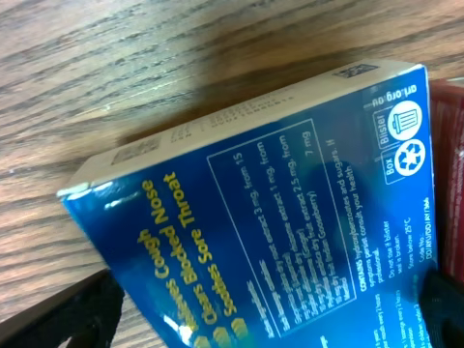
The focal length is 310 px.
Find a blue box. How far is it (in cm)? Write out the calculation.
Position in the image: (253, 216)
Endpoints: (64, 203), (433, 203)
Apparent size = 433 − 64 = 369 px
Actual size ≈ 8.4 cm
Depth = focal length × actual size / apparent size = 310 × 8.4 / 369 = 7.1 cm
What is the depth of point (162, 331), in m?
0.076
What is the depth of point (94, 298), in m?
0.081
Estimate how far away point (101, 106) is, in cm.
8.8
